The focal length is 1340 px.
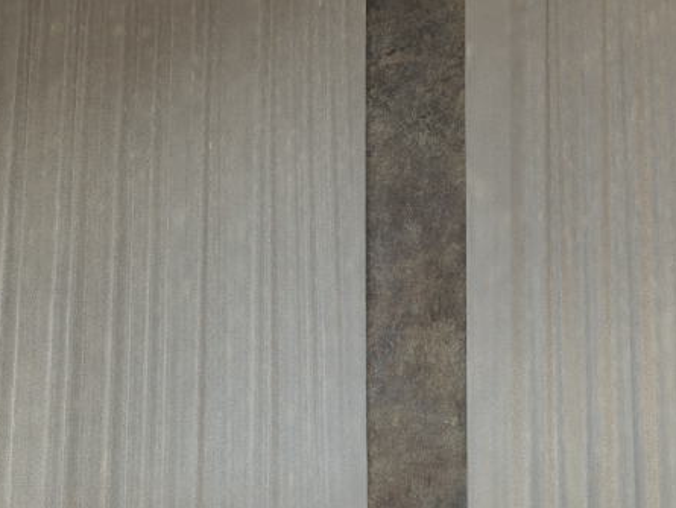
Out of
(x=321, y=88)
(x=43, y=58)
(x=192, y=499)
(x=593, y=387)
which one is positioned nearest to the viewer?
(x=593, y=387)

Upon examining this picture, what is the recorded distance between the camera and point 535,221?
11.6 meters

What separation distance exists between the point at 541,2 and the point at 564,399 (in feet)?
11.8

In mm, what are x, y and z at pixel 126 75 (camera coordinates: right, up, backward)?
(-2060, 1707, -13679)

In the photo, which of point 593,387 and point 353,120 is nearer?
point 593,387

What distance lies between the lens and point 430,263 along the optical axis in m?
12.0

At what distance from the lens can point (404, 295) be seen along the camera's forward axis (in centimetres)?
1199

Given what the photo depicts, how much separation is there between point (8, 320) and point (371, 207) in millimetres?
3776

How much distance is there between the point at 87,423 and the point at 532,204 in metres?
4.58

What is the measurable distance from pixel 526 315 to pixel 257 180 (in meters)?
2.92

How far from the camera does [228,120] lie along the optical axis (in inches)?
514

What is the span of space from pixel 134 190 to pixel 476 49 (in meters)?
3.50

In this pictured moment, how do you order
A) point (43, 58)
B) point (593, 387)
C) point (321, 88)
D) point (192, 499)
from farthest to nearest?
point (43, 58), point (321, 88), point (192, 499), point (593, 387)

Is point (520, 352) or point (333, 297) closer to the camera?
point (520, 352)

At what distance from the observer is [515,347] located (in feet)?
37.0

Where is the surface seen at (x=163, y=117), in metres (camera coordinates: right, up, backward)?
(-1.68, 1.28, -13.37)

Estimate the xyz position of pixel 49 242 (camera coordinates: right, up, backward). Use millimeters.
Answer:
(-2813, 89, -13371)

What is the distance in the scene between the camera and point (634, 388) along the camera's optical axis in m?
10.8

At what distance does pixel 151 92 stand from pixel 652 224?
5139mm

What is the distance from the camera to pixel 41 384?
42.2 feet

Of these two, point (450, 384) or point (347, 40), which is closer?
point (450, 384)

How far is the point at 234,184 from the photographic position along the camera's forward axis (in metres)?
12.8

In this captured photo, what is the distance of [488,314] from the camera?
11.5 m
